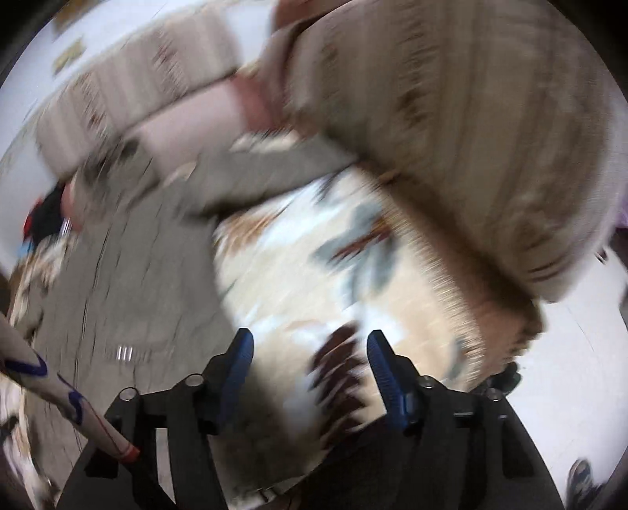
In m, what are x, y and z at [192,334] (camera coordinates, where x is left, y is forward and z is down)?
(0.112, 0.204, 0.060)

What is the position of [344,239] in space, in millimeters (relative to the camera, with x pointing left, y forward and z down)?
(-41, 289, -37)

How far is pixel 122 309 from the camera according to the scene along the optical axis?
24.1cm

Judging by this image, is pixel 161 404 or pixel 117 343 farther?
pixel 117 343

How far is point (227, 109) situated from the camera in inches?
21.88

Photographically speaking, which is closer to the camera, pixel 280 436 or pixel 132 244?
pixel 280 436

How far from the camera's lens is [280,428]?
6.66 inches

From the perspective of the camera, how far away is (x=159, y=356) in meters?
0.193

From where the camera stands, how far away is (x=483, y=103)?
0.427 feet

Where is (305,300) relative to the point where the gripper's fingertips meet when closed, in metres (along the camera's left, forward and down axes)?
(0.007, 0.114, -0.006)

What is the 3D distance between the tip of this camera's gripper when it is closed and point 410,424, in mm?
76

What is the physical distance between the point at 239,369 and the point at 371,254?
0.679 ft

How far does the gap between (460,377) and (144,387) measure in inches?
12.06

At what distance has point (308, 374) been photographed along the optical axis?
7.78 inches

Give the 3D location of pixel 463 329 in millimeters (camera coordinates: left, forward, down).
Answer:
(-150, 198, 58)

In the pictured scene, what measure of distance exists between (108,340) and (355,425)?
0.291 m

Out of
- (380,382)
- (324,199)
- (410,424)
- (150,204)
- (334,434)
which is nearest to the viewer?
(410,424)

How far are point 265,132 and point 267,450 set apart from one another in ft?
2.312

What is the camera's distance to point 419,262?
0.805 ft

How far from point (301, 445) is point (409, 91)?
38.7 cm

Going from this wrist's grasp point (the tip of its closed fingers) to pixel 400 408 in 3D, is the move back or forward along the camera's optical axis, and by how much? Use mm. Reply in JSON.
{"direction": "back", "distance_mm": 62}

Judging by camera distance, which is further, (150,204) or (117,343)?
(150,204)

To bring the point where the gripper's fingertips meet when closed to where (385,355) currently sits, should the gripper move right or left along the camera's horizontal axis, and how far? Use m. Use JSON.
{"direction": "right", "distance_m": 0.031}

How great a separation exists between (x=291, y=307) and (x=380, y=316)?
8.8 centimetres

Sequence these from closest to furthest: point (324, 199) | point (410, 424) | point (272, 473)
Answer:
1. point (410, 424)
2. point (272, 473)
3. point (324, 199)

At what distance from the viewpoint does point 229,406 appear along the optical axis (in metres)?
0.074

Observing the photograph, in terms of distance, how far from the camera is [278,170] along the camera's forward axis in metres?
0.382
